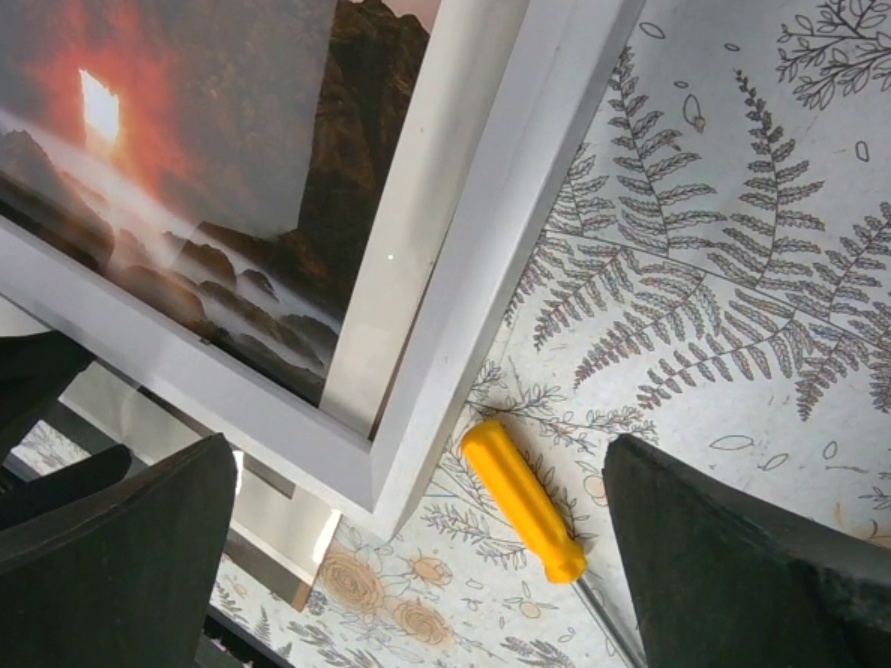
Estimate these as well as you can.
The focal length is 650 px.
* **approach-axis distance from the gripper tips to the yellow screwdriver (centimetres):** 4
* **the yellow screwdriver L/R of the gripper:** right
